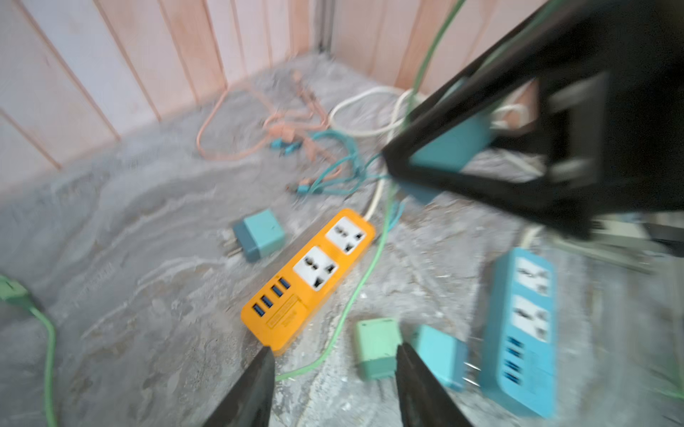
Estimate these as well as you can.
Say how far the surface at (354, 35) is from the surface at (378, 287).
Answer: That's roughly 54.4 cm.
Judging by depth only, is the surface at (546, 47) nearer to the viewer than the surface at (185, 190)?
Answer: Yes.
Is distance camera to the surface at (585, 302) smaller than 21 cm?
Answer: No.
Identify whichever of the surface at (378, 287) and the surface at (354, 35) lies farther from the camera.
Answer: The surface at (354, 35) lies farther out.
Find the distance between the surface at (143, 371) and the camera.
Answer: I'd estimate 20.2 cm.
